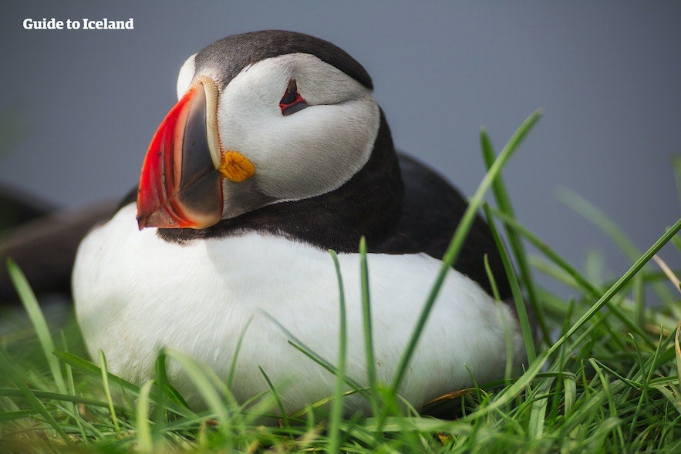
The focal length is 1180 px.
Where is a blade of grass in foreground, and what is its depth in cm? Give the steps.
Location: (459, 244)
Endpoints: (389, 395), (537, 110)
Apparent span = sqrt((537 - 389)**2 + (395 - 110)**2) = 321 px
Real span ~ 10.1 cm
Depth = focal length * real span / apparent span = 1180 * 10.1 / 321 = 37.1 cm
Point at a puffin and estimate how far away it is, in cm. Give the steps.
Location: (274, 240)
Endpoints: (139, 184), (518, 326)
Apparent span = sqrt((518 - 139)**2 + (326 - 184)**2) = 405 px
Real span ~ 15.2 cm
Depth = focal length * real span / apparent span = 1180 * 15.2 / 405 = 44.3 cm
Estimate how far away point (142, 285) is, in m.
0.45
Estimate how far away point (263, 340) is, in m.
0.43
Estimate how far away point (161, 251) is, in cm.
45.3
